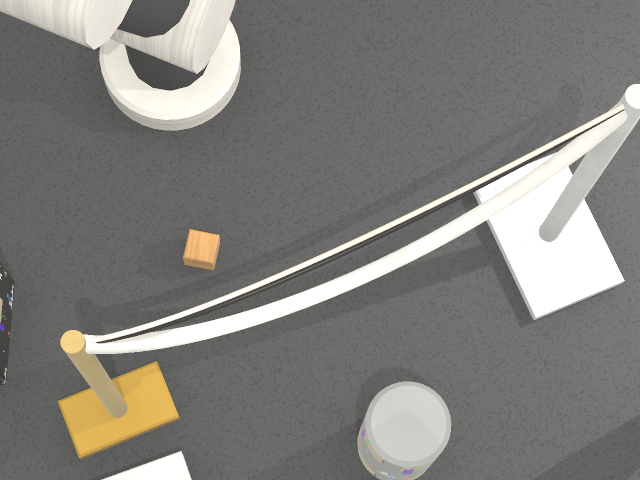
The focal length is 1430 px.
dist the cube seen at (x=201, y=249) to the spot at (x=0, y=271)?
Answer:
0.17 m
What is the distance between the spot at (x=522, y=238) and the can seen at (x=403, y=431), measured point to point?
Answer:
0.24 m
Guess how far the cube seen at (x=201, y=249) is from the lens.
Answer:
1.22 m
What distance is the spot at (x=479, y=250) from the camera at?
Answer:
1.25 m
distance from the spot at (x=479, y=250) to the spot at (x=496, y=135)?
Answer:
0.11 m
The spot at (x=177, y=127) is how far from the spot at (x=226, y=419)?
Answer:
0.26 m
